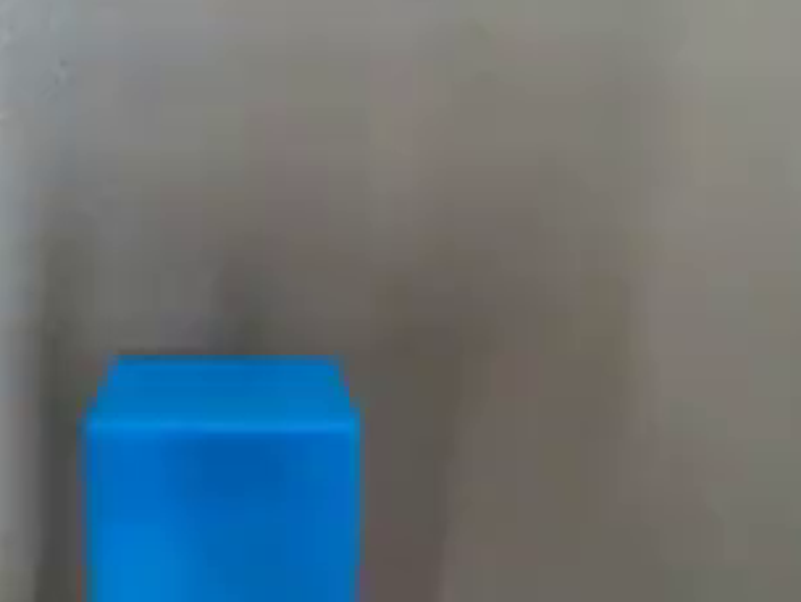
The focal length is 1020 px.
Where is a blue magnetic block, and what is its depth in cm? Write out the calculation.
Position in the image: (224, 461)
Edge pixels: (87, 512), (358, 512)
Apparent span = 358 - 87 = 271 px
Physical span ≈ 3.3 cm
Depth = focal length × physical span / apparent span = 1020 × 3.3 / 271 = 12.4 cm
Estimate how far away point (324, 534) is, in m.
0.12
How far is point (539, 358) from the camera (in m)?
0.17
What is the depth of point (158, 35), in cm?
15.2
